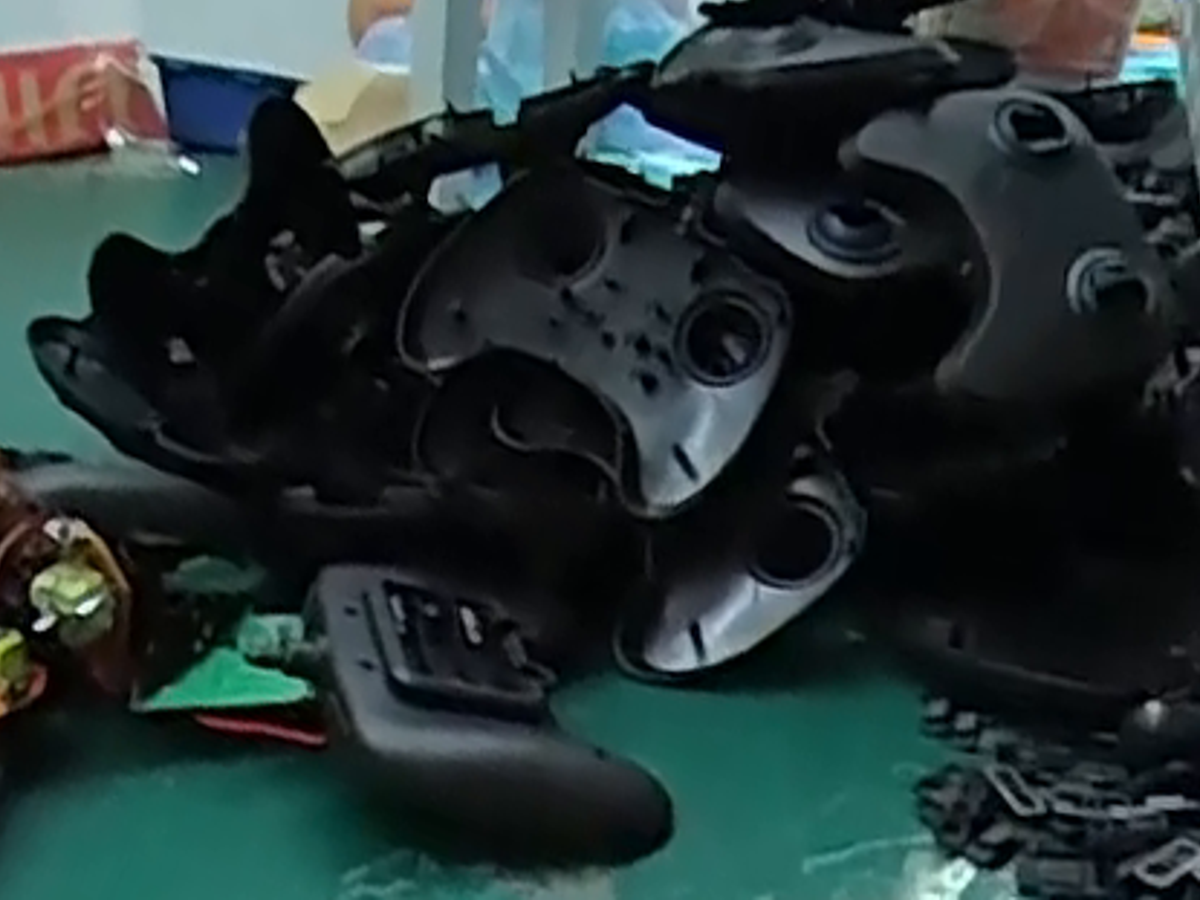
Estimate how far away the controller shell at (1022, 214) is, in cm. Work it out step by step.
Endpoints: (958, 92), (1077, 397)
Real size ≈ 11.3 cm
Size in the image = √((1077 − 958)² + (397 − 92)²) = 327 px
Focal length ≈ 1710 px
Depth = focal length × real size ÷ size in the image = 1710 × 11.3 ÷ 327 = 59.1 cm
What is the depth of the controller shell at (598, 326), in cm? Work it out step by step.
Endpoints: (447, 238), (749, 436)
Real size ≈ 12.1 cm
Size in the image = √((749 − 447)² + (436 − 238)²) = 361 px
Depth = focal length × real size ÷ size in the image = 1710 × 12.1 ÷ 361 = 57.3 cm
